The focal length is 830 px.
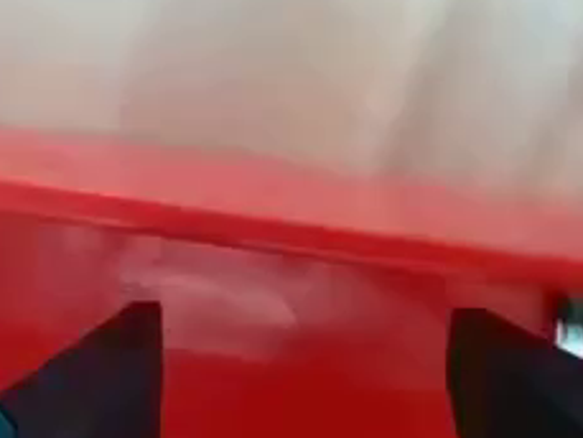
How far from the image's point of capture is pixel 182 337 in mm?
200

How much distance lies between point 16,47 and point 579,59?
0.126 meters

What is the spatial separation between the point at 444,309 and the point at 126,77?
91mm

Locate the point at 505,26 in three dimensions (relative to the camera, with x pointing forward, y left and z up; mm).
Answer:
(181, -45, 41)

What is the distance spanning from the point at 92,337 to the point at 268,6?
0.356 ft

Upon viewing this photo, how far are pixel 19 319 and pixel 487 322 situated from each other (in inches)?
5.36

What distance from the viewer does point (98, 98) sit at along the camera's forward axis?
0.190 meters

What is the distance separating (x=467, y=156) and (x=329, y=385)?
0.207 feet

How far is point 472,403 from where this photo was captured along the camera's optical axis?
99mm

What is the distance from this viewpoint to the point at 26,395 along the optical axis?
3.05 inches

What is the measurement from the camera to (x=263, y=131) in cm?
18.9

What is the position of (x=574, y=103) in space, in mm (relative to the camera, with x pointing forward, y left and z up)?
(184, -60, 25)

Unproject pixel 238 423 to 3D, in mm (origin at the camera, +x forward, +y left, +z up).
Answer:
(205, 14, -51)

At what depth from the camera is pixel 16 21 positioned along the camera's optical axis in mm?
187

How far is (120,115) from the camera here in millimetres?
190

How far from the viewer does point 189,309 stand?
0.199 meters

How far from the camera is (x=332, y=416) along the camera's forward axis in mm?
203
